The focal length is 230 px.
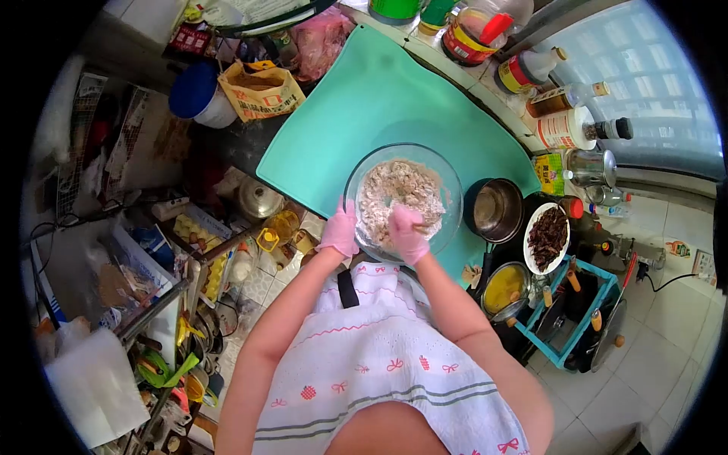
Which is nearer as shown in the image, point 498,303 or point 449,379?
point 449,379

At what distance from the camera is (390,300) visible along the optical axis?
0.44m

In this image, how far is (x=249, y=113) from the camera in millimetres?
468

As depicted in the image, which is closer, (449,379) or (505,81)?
(449,379)

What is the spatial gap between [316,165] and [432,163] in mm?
288

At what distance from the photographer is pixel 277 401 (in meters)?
0.20

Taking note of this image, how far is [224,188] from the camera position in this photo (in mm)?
920

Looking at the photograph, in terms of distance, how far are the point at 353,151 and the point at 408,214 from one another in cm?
26.3

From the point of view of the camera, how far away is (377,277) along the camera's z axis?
0.48 metres

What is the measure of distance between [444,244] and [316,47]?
55.9 cm

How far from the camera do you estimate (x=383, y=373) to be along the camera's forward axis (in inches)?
8.74

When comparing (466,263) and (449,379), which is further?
(466,263)

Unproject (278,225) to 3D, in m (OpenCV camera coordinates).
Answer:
(-0.579, -0.065, 1.276)

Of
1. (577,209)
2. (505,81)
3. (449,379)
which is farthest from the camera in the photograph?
(577,209)

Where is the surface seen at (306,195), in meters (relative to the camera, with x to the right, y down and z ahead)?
(-0.185, -0.107, 0.581)

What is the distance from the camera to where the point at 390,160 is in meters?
0.53

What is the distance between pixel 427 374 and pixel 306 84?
2.140 feet

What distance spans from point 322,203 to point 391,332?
0.42m

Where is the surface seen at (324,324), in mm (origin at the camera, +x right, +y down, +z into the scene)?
(-76, 125, 310)

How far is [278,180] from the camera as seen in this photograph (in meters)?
0.55

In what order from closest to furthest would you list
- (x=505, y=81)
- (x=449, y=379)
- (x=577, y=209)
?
(x=449, y=379)
(x=505, y=81)
(x=577, y=209)

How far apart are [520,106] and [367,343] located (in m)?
0.64

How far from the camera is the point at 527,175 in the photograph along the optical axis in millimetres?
562
